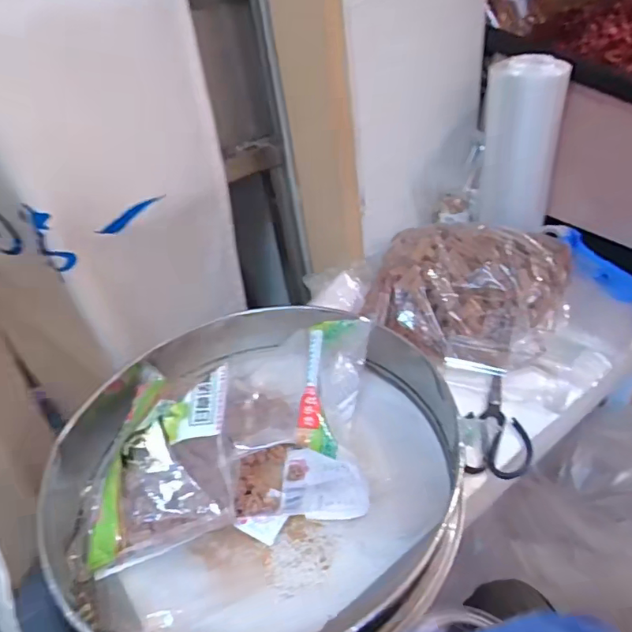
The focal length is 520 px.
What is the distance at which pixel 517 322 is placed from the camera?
2.288ft

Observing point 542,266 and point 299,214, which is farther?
point 299,214

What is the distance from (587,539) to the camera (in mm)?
670

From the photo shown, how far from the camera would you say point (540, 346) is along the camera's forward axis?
0.678 metres

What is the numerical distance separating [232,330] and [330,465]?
9.06 inches

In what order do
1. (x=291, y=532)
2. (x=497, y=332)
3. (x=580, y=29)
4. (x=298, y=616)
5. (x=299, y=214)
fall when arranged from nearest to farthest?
1. (x=298, y=616)
2. (x=291, y=532)
3. (x=497, y=332)
4. (x=580, y=29)
5. (x=299, y=214)

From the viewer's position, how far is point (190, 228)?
0.880 metres

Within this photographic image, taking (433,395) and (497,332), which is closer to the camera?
(433,395)

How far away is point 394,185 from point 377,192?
0.106 ft

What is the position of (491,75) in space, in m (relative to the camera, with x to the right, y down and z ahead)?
(0.251, -0.341, 0.748)

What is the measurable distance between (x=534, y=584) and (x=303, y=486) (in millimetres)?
349

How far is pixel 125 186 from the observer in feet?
2.606

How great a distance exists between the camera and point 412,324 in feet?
2.370

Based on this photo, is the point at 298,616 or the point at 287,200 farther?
the point at 287,200

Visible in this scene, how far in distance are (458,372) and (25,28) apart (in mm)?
676

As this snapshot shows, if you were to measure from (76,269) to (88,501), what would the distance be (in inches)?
13.72

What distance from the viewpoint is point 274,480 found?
2.015 ft

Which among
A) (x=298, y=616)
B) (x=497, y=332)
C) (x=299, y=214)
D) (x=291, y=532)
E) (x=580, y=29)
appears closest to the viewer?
(x=298, y=616)

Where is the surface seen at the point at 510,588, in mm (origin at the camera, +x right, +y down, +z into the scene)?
(243, 342, 619)

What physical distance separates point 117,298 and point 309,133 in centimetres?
39.7

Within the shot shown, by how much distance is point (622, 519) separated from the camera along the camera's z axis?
0.604 m

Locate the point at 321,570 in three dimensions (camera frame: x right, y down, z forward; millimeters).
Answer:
(6, 263, 522)

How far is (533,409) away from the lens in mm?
647
